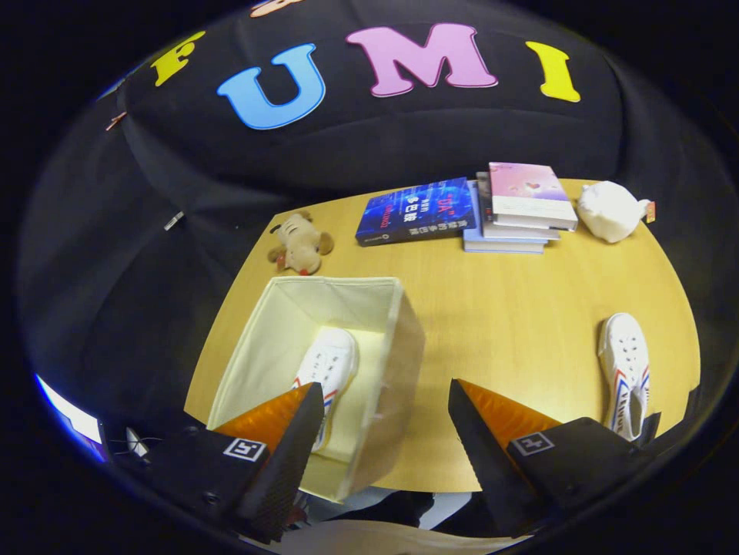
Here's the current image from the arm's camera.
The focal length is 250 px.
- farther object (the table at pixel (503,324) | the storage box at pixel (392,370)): table
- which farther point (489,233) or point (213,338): point (213,338)
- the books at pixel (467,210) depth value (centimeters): 45.6
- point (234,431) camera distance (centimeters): 8.0
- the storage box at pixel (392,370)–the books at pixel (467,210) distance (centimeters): 38.4
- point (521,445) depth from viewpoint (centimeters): 5.6
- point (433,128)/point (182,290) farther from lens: point (182,290)
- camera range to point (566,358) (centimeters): 26.8
